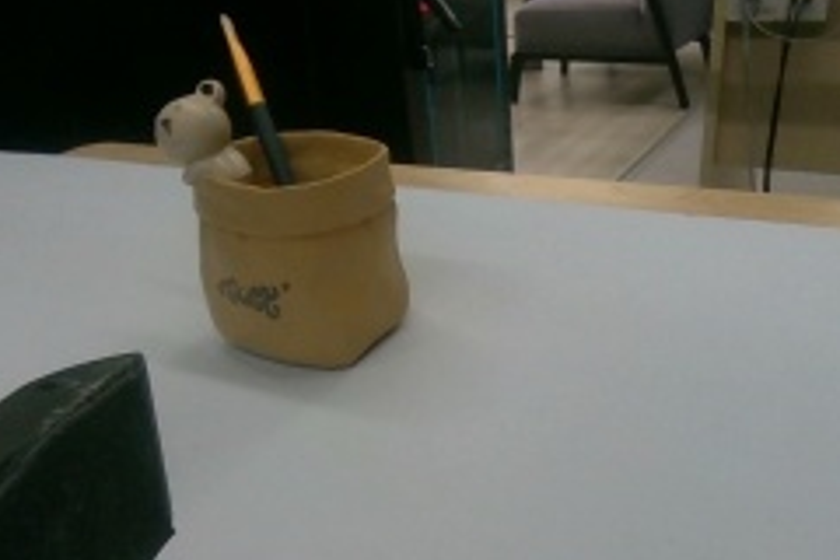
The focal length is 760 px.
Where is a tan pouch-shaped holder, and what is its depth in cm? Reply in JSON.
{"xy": [302, 246], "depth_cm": 27.9}
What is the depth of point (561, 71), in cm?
394.2
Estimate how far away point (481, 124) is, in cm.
206.0
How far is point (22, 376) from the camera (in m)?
0.33
